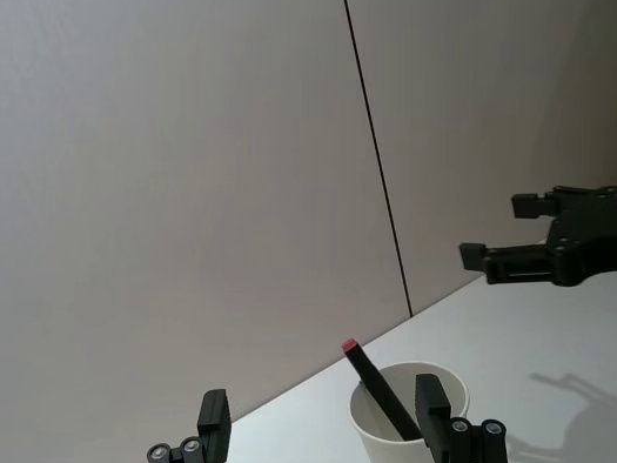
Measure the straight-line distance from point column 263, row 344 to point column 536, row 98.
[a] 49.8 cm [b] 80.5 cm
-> a
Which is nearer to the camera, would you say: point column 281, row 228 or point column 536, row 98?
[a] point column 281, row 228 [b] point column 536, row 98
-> a
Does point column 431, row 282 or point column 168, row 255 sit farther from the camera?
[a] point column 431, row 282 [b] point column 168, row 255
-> a
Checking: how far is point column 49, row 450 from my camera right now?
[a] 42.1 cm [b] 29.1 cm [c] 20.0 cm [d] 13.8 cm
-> a
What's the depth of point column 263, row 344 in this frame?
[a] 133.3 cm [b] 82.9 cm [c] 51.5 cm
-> c
